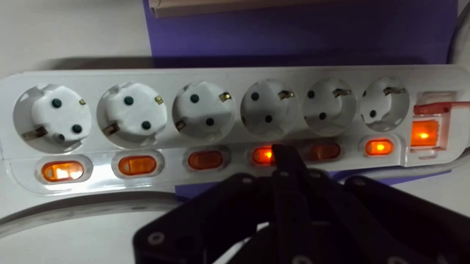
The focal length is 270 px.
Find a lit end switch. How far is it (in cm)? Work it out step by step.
Position in the image: (424, 134)
Edges: (411, 133), (438, 133)
Size in pixels = 438 - 411 = 27 px
Actual size ≈ 2.1 cm
Distance = focal length × actual size / size in pixels = 270 × 2.1 / 27 = 21.0 cm
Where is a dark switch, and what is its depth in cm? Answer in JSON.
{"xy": [205, 160], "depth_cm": 17.3}
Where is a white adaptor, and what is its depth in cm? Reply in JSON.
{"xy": [237, 144], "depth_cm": 17.6}
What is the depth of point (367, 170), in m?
0.227
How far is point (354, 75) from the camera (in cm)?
18.1
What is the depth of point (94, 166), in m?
0.162
